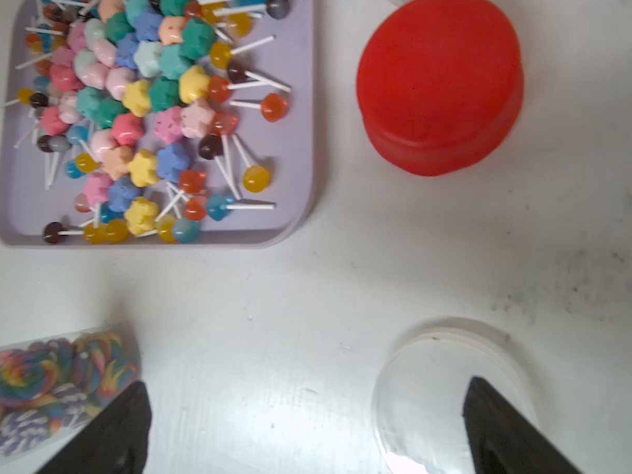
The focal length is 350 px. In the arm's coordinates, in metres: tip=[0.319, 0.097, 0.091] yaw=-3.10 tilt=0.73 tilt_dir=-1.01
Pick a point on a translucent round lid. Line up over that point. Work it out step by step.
Translucent round lid: pixel (423, 380)
Going straight down, the gripper lands at: (369, 343)
Offset right in the image ~ 0.024 m
Offset up in the image ~ -0.013 m
Image right, in the arm's axes = (cos(yaw), sin(yaw)) = (cos(-3.10), sin(-3.10)) = (-0.999, -0.042)
Image up, in the arm's axes = (-sin(yaw), cos(yaw)) = (0.042, -0.999)
Move = offset right * image right + offset up * image up = 0.024 * (-0.999, -0.042) + (-0.013) * (0.042, -0.999) = (-0.025, 0.012) m
New position = tip + move = (0.319, 0.097) + (-0.025, 0.012) = (0.294, 0.109) m
Distance to move = sqrt((-0.025)**2 + 0.012**2) = 0.028 m
Lined up before the move (within 0.02 m)? 0.028 >= 0.02, so no
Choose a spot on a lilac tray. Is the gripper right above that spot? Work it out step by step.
Lilac tray: pixel (281, 143)
Going straight down, the gripper lands at: (369, 343)
Offset right in the image ~ -0.047 m
Offset up in the image ~ 0.098 m
Image right, in the arm's axes = (cos(yaw), sin(yaw)) = (cos(-3.10), sin(-3.10)) = (-0.999, -0.042)
Image up, in the arm's axes = (-sin(yaw), cos(yaw)) = (0.042, -0.999)
Move = offset right * image right + offset up * image up = -0.047 * (-0.999, -0.042) + 0.098 * (0.042, -0.999) = (0.051, -0.096) m
New position = tip + move = (0.319, 0.097) + (0.051, -0.096) = (0.370, 0.001) m
Distance to move = sqrt(0.051**2 + (-0.096)**2) = 0.109 m
Lined up (within 0.02 m)? 0.109 >= 0.02, so no
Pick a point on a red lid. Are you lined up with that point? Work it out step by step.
Red lid: pixel (441, 63)
Going straight down, the gripper lands at: (369, 343)
Offset right in the image ~ 0.039 m
Offset up in the image ~ 0.108 m
Image right, in the arm's axes = (cos(yaw), sin(yaw)) = (cos(-3.10), sin(-3.10)) = (-0.999, -0.042)
Image up, in the arm's axes = (-sin(yaw), cos(yaw)) = (0.042, -0.999)
Move = offset right * image right + offset up * image up = 0.039 * (-0.999, -0.042) + 0.108 * (0.042, -0.999) = (-0.034, -0.110) m
New position = tip + move = (0.319, 0.097) + (-0.034, -0.110) = (0.285, -0.013) m
Distance to move = sqrt((-0.034)**2 + (-0.110)**2) = 0.115 m
Lined up (within 0.02 m)? 0.115 >= 0.02, so no
